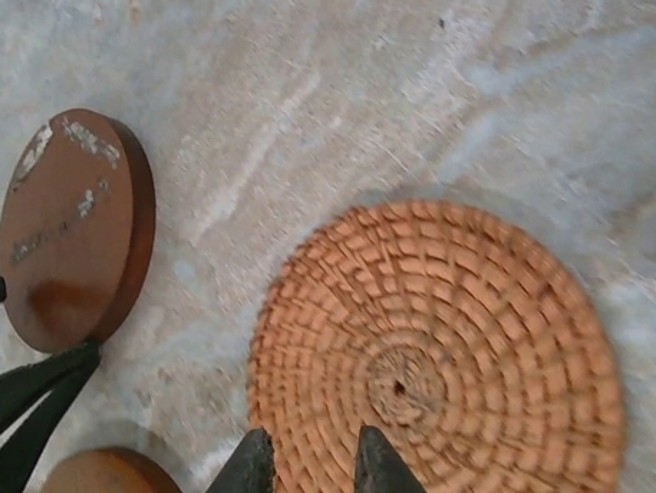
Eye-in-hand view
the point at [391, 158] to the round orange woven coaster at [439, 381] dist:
0.065 m
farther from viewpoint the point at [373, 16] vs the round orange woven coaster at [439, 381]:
the point at [373, 16]
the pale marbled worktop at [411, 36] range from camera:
0.169 m
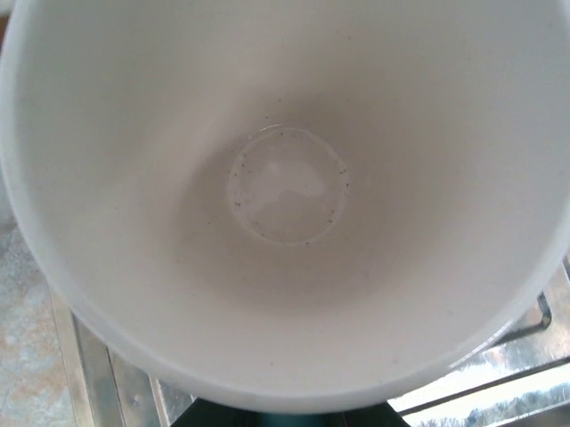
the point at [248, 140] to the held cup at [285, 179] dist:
0.023 m
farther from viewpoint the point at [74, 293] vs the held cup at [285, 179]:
the held cup at [285, 179]
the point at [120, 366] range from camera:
0.207 m
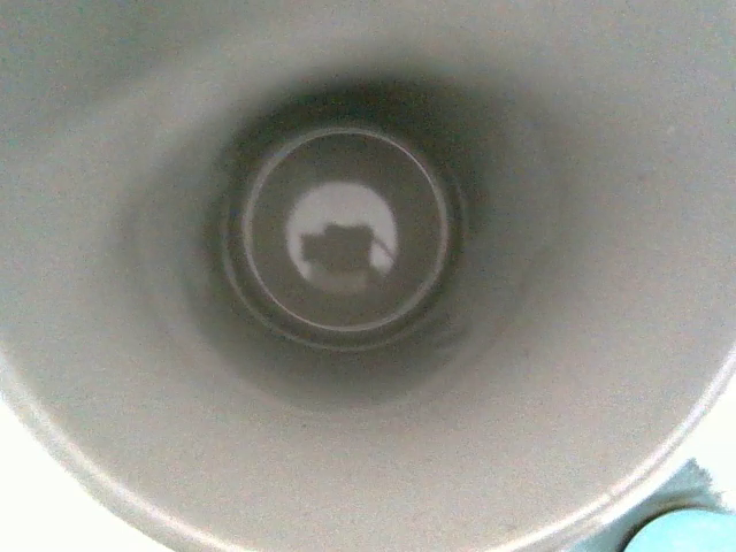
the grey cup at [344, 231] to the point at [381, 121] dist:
0.039 m
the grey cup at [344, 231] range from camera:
0.159 m
